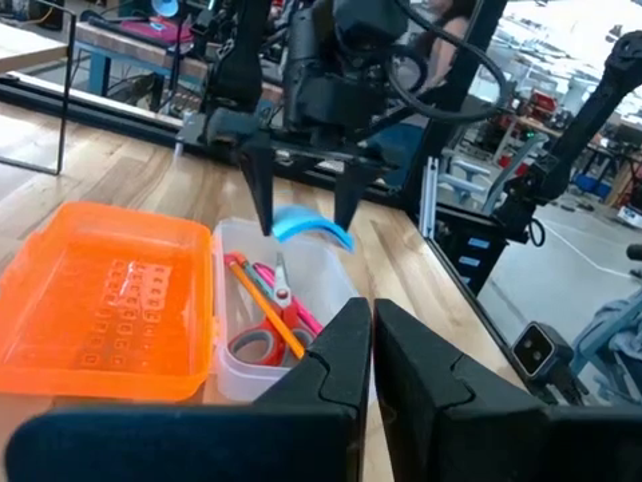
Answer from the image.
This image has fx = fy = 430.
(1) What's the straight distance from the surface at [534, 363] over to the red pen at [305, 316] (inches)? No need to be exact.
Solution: 10 inches
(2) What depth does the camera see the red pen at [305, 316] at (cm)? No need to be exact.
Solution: 39 centimetres
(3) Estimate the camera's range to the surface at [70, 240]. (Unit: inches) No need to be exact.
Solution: 16 inches
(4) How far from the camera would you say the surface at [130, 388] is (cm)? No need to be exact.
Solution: 27 centimetres
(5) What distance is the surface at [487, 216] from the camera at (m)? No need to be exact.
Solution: 0.90 metres
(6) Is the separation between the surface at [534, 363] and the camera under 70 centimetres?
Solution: yep
